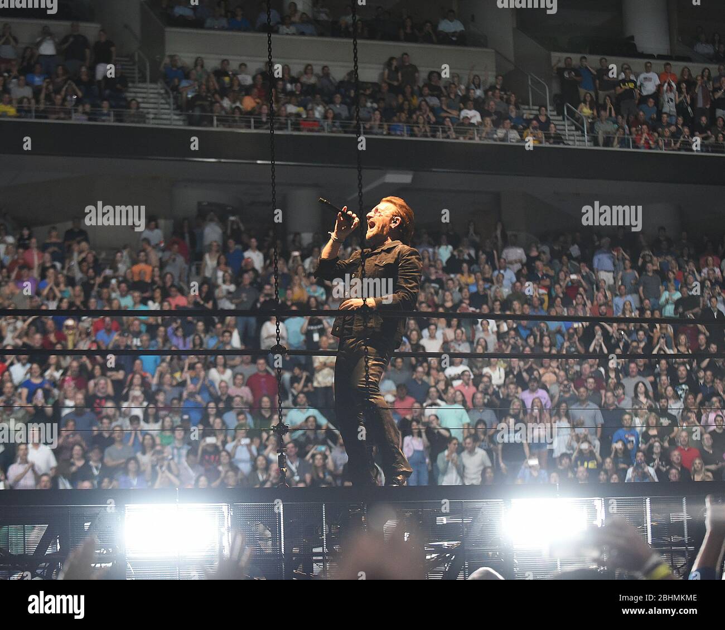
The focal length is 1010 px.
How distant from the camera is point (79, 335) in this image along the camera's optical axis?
27.7 ft

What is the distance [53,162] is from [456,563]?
925 centimetres

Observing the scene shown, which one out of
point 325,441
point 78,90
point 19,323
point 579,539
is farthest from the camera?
point 78,90

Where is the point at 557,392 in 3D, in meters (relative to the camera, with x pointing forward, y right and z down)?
(8.67, 1.68, 0.66)

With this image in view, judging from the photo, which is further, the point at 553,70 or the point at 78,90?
the point at 553,70

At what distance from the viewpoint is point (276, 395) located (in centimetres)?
814

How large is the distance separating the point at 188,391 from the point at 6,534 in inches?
170

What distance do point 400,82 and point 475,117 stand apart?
1.03 m

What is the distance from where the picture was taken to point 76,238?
9883mm

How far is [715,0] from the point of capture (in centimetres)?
1848

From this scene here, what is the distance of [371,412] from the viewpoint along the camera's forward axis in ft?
14.6

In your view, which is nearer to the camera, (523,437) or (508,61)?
(523,437)

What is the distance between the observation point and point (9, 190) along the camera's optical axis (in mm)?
12938

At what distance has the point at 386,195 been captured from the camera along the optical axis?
1314 cm

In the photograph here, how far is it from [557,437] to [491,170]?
5.49 m

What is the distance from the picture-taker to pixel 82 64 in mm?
11250

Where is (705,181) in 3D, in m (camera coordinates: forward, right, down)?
(13.11, 4.45, -1.73)

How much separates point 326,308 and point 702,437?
12.9 ft

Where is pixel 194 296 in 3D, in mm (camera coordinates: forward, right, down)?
(9438, -1565, -174)

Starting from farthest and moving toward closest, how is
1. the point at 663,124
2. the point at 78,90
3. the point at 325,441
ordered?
the point at 663,124 > the point at 78,90 > the point at 325,441

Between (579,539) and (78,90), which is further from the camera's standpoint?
(78,90)

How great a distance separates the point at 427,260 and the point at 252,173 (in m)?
3.05

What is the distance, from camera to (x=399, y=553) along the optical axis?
12.5 feet
